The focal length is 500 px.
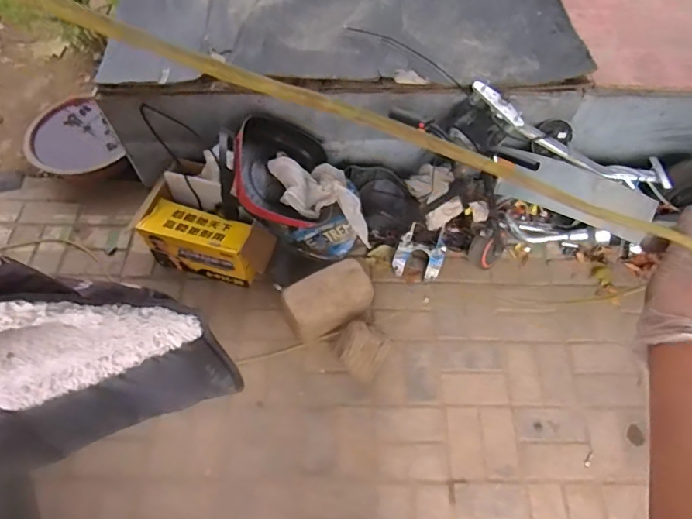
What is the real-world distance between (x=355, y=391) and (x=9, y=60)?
1.935 metres

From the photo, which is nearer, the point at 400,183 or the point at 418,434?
the point at 418,434

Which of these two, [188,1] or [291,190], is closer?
[291,190]

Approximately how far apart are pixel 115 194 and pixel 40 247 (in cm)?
27.7

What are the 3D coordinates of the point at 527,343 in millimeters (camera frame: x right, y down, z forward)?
(550, 255, 1490)

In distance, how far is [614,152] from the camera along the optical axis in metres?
1.559

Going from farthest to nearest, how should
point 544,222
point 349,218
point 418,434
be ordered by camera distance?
point 544,222
point 349,218
point 418,434

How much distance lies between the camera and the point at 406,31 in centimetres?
148.8

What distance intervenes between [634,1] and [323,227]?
1.270m

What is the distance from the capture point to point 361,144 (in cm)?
152.5

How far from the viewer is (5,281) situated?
22.29 inches

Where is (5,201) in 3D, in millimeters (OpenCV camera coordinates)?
(-1132, -195, 1698)

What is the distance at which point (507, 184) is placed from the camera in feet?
5.003

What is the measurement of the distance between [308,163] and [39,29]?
1.454 m

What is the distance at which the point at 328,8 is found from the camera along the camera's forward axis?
1.520m

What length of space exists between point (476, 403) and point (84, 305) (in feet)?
3.490

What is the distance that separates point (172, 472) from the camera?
127.7cm

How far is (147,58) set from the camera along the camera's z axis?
1305 millimetres

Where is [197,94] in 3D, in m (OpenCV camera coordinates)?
(-0.405, -0.450, 1.374)

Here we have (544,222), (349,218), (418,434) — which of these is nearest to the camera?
(418,434)

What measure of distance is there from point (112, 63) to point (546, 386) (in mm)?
1470

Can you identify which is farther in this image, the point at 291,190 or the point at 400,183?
the point at 400,183

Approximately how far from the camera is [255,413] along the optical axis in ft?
4.334
